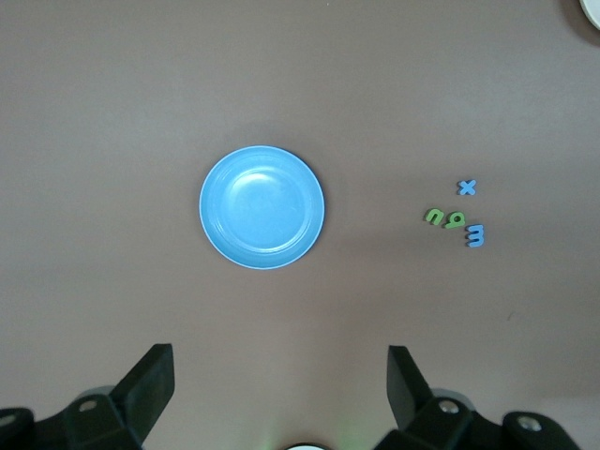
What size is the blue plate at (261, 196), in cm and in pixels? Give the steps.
Real size ≈ 20.0 cm
Edge pixels: (199, 207), (323, 207)
Apparent size = 323 - 199 = 124 px
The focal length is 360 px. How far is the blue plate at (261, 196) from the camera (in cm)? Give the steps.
Depth = focal length * real size / apparent size = 360 * 20.0 / 124 = 58.1 cm
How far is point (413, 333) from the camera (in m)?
0.65
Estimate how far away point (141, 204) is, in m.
0.60
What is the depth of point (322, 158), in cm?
58.7
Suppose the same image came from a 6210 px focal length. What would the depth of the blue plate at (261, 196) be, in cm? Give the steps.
Depth = focal length * real size / apparent size = 6210 * 20.0 / 124 = 1001.6 cm
